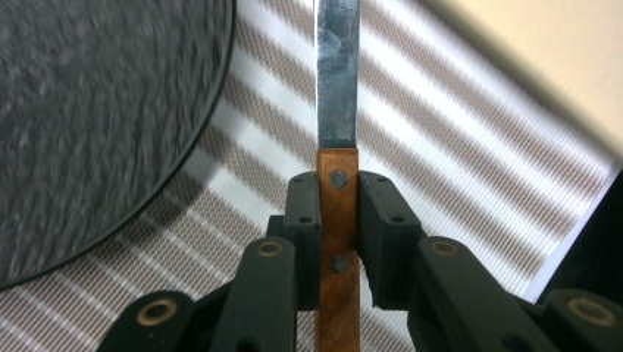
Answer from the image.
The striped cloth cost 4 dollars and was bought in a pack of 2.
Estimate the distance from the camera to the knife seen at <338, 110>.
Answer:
roughly 9.5 centimetres
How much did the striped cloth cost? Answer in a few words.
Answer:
4 dollars
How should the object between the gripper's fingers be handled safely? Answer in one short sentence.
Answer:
Hold it by the handle and keep clear of the blade.
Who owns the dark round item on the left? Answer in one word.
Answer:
Unknown
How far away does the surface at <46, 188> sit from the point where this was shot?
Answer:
roughly 12.7 centimetres
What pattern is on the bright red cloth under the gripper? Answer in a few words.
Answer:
The cloth isn't red; it's brownish-and-white striped.
